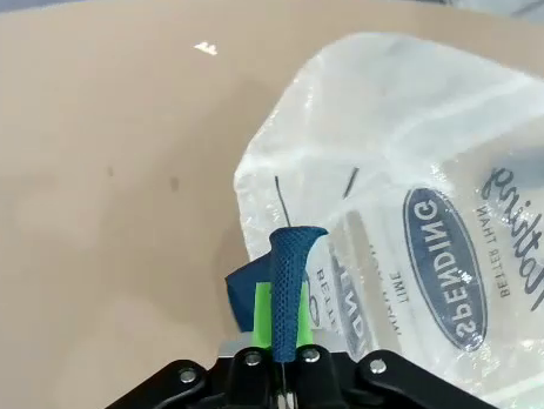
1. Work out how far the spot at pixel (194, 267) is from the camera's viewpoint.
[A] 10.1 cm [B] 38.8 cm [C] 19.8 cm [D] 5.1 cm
B
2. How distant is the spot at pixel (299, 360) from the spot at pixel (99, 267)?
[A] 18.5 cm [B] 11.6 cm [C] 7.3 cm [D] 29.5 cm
D
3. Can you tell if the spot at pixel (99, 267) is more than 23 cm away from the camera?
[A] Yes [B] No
A
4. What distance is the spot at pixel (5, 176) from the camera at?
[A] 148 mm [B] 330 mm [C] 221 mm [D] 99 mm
B
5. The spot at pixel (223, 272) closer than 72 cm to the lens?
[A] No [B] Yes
B
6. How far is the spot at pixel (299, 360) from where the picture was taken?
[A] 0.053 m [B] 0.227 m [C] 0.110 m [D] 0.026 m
C
